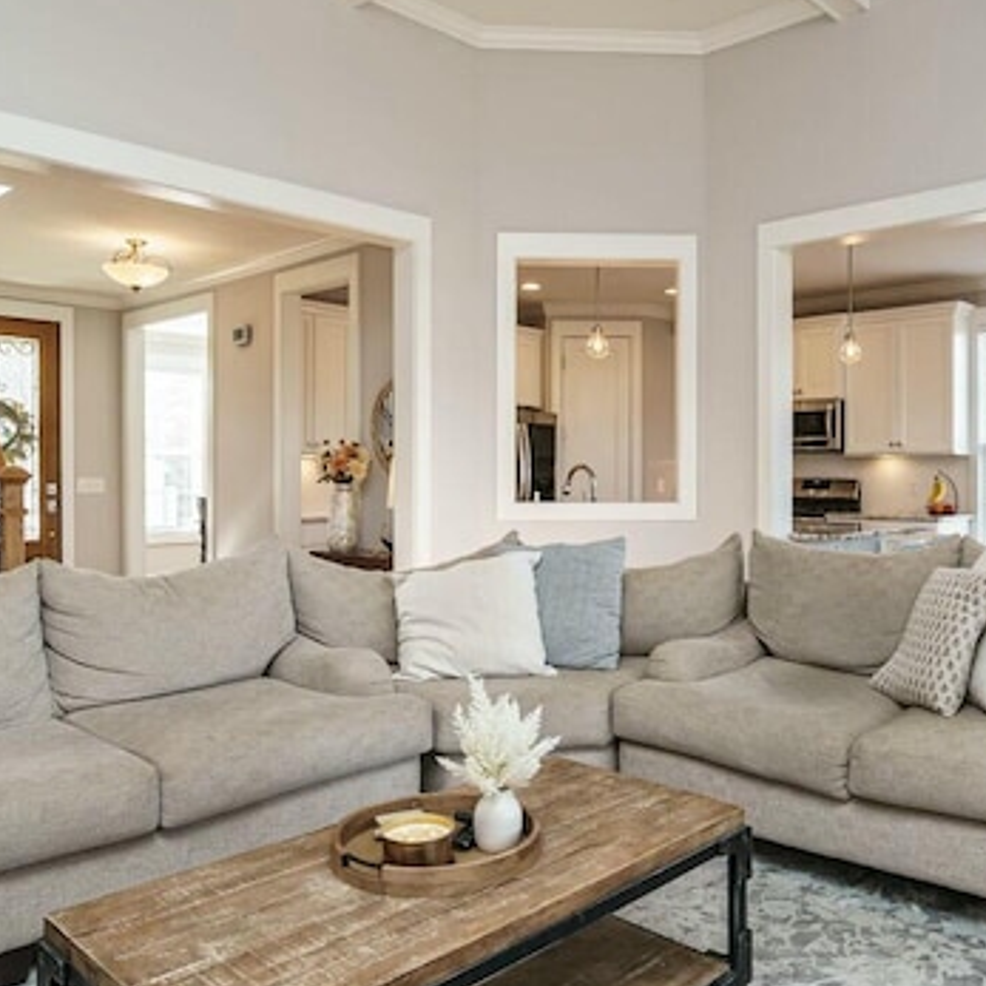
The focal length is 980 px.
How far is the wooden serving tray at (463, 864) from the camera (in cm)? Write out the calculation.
Edges: (329, 845), (542, 845)
Physical span ≈ 38.7 cm
Span in pixels = 542 - 329 = 213 px
Distance = focal length · physical span / span in pixels = 980 · 38.7 / 213 = 178.1 cm
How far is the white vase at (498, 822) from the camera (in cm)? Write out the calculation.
Edges: (498, 791), (498, 853)
Physical span ≈ 11.8 cm
Span in pixels = 853 - 791 = 62 px
Distance = focal length · physical span / span in pixels = 980 · 11.8 / 62 = 186.5 cm
